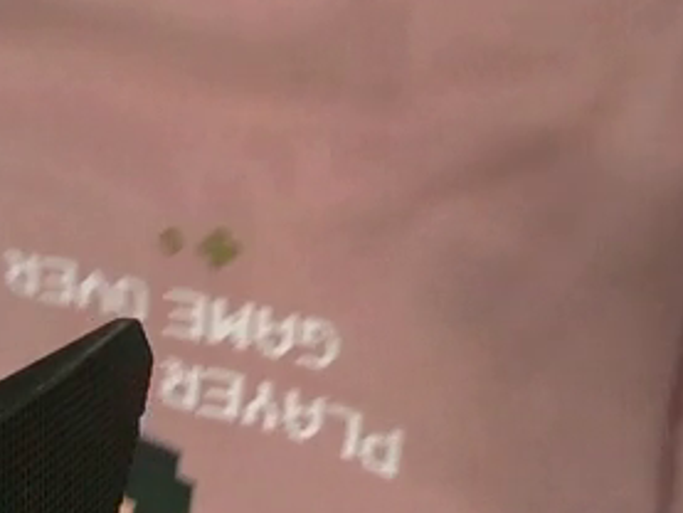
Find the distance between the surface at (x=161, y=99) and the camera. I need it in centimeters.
26.8
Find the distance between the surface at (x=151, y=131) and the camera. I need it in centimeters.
27.2
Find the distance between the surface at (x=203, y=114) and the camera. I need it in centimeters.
26.2
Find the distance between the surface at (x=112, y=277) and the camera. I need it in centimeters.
29.1
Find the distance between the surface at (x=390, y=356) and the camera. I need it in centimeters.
24.3
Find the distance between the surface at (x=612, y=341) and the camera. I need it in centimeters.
20.3
